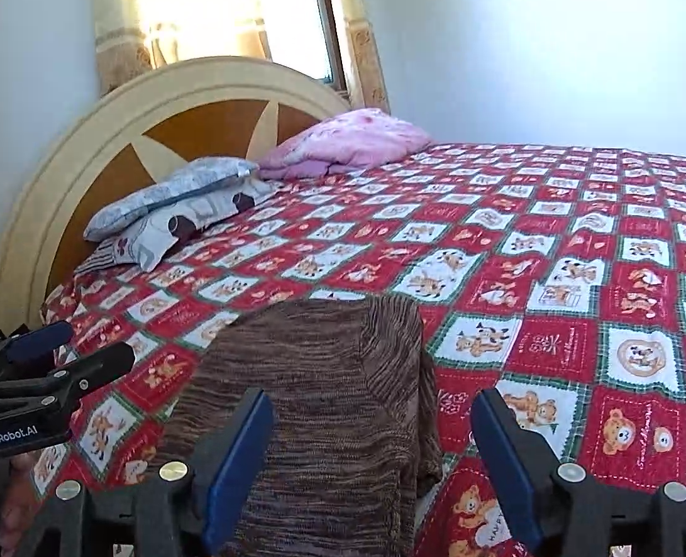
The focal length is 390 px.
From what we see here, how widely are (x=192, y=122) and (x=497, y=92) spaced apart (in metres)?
1.75

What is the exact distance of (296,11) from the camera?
164.6cm

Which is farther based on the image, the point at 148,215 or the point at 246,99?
the point at 246,99

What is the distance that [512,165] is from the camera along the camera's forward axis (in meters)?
0.99

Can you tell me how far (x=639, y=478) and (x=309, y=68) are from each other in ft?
6.83

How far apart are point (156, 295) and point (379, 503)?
53.4 cm

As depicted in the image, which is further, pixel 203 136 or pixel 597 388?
pixel 203 136

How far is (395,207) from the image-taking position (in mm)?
780

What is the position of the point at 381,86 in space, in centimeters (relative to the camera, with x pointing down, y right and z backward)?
(-106.1, 20.0, -193.6)

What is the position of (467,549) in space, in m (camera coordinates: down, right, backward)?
(0.160, 0.071, -0.177)

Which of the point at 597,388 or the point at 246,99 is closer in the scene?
the point at 597,388

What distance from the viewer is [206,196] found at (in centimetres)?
98.1

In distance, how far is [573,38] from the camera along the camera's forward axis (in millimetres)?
1583

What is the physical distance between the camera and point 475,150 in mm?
1346

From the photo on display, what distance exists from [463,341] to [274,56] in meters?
1.64

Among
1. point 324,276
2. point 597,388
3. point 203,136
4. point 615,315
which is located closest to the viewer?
point 597,388

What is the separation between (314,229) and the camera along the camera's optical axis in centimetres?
77.7

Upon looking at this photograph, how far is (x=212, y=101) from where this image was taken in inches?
49.60

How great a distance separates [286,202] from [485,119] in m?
1.68

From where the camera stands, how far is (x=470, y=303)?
424mm

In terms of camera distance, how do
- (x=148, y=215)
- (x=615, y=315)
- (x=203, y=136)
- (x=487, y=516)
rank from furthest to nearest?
(x=203, y=136) → (x=148, y=215) → (x=615, y=315) → (x=487, y=516)

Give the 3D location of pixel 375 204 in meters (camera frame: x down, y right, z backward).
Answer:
(-0.167, 0.072, -0.853)

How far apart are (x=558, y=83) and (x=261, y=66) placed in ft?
5.32
